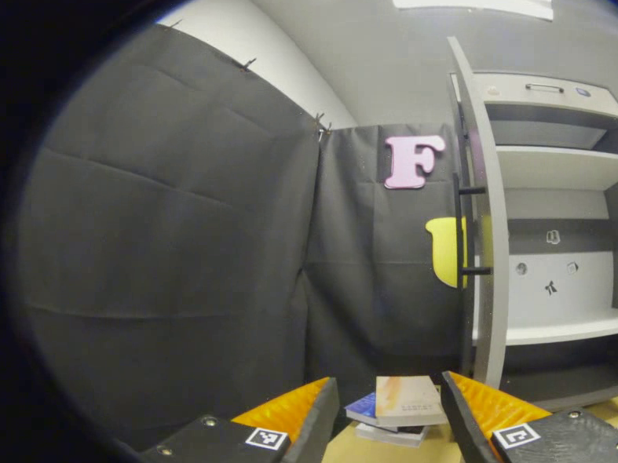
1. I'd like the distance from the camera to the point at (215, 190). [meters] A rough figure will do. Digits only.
0.79
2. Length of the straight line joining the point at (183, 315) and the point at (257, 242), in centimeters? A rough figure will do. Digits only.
40
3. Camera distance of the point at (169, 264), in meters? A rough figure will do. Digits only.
0.63
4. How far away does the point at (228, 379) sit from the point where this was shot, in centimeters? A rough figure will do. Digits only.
66
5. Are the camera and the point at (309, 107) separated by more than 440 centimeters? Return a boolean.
False
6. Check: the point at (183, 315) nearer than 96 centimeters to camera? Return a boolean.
True
